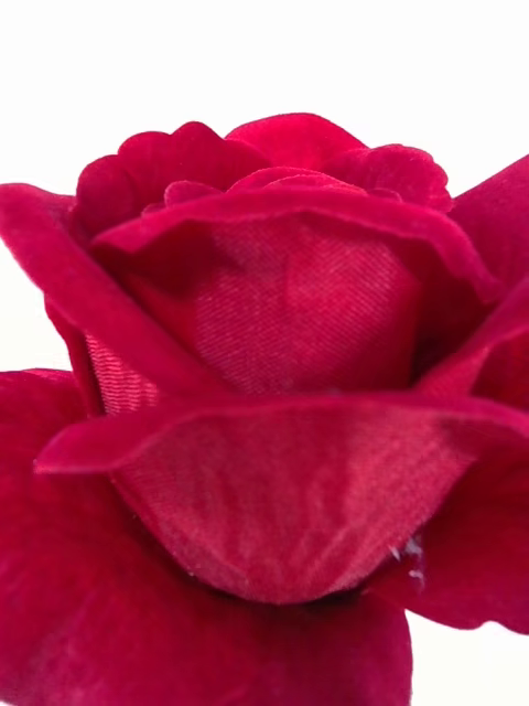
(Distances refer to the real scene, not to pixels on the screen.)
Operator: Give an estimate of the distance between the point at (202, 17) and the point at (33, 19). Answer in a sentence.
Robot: In the real scene, the point at (202, 17) and the point at (33, 19) are separated by 8.0 centimetres, point to point.
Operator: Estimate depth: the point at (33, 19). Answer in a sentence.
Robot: In this image, the depth of the point at (33, 19) is roughly 19.6 centimetres.
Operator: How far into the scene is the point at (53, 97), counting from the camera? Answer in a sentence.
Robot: The estimated depth of the point at (53, 97) from the camera is 19.9 centimetres.
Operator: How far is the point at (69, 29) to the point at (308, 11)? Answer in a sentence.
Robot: The Euclidean distance from the point at (69, 29) to the point at (308, 11) measures 10.7 centimetres.
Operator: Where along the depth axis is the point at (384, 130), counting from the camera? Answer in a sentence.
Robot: The depth at the point at (384, 130) is 17.6 centimetres.
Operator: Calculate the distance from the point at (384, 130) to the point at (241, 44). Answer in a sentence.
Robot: The Euclidean distance from the point at (384, 130) to the point at (241, 44) measures 7.0 centimetres.
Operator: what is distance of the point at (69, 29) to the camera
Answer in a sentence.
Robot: The depth of the point at (69, 29) is 19.3 centimetres.
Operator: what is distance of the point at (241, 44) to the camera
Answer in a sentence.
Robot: The range from the camera to the point at (241, 44) is 18.1 centimetres.
